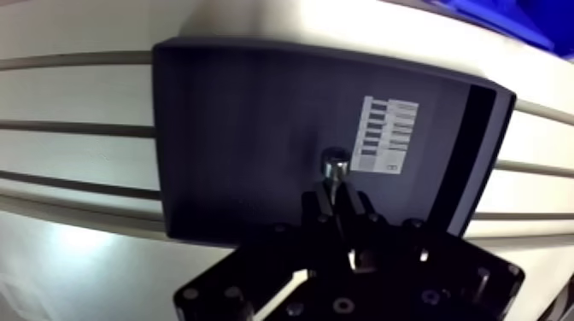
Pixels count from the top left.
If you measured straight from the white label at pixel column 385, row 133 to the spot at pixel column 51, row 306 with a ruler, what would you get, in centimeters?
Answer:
39.3 centimeters
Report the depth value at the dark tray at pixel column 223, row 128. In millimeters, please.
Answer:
The dark tray at pixel column 223, row 128 sits about 197 millimeters away.
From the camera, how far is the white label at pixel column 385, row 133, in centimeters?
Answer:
The depth is 19.7 centimeters.
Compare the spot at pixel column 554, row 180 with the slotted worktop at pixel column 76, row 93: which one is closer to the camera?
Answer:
Going with the slotted worktop at pixel column 76, row 93.
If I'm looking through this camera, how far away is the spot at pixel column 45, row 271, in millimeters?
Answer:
262 millimeters, roughly.
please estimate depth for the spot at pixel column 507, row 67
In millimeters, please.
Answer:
That's 176 millimeters.
